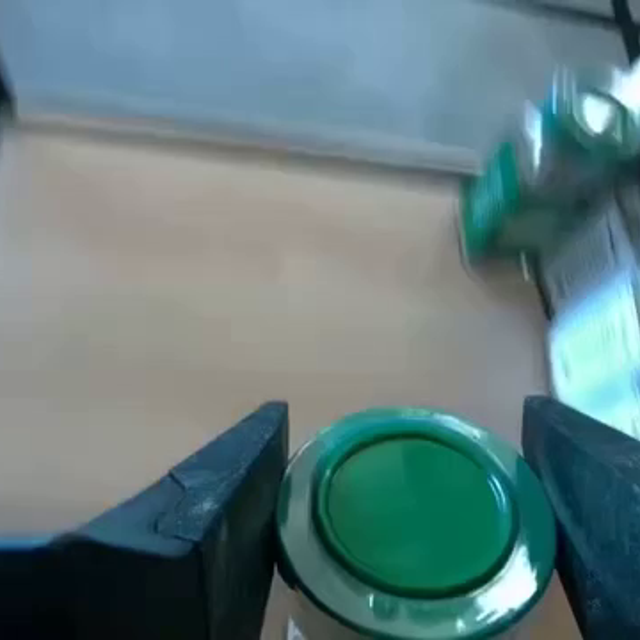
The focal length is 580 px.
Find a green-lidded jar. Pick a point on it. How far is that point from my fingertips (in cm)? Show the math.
Where the fingertips would meet: pixel (402, 425), depth ≈ 11.0 cm
Green-lidded jar: pixel (418, 518), depth ≈ 8.8 cm
Ahead = object depth − fingertip depth = 8.8 − 11.0 = -2.2 cm
Right of the fingertips ≈ 0.0 cm
Down from the fingertips ≈ 1.0 cm
Total distance = √(ahead² + right² + down²) = √((-2.2)² + 0.0² + 1.0²) = 2.4 cm
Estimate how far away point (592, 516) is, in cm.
8.0
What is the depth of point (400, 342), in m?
0.30
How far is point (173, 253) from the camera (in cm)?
28.7
